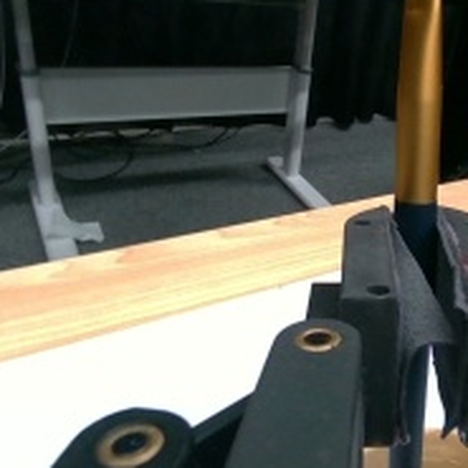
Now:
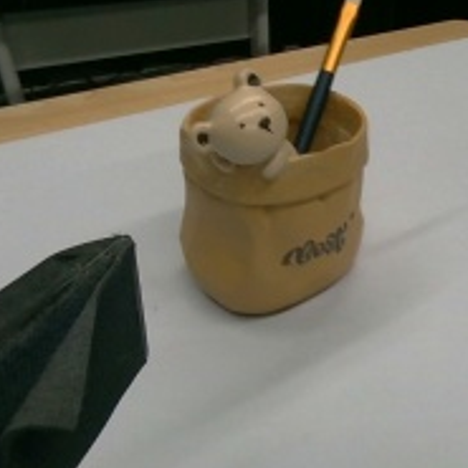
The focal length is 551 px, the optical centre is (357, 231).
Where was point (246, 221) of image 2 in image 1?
out of view
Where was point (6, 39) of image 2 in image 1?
[41, 94]
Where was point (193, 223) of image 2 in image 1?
out of view
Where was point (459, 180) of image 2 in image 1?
out of view
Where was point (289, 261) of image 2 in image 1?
out of view
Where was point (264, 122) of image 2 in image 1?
out of view
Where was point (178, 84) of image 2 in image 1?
[230, 246]
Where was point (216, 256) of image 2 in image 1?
out of view
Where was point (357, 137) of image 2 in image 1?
out of view
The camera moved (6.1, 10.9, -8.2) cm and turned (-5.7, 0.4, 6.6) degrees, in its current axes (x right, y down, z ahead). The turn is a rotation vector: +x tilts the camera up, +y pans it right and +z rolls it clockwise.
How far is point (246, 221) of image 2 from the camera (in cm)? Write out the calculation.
In image 1: out of view, so can't triangulate
Estimated depth: about 21.4 cm
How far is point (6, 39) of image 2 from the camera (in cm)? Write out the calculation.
In image 1: (41, 94)
Lens distortion: small
With the camera's turn undone = (41, 94) rotated by (5.7, -0.4, -6.6) degrees = (10, 73)
Parallax in y = 73 - 39 = 34 px
Pixels from centre = 73 - 231 = -158 px
Depth = (focal length * move down - pixels from centre * move ahead) / parallax = (551 * 10.9 - (-158) * (-8.2)) / 34 = (6005.9 - 1295.6) / 34 = 4710.3 / 34 = 138.5 cm
